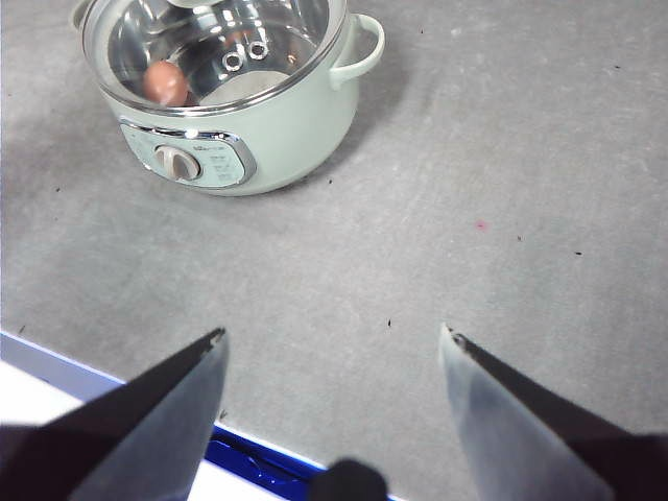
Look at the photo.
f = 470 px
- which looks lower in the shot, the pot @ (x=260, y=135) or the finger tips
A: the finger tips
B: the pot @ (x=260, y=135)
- A
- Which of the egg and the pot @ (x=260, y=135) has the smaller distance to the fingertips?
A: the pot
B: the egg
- A
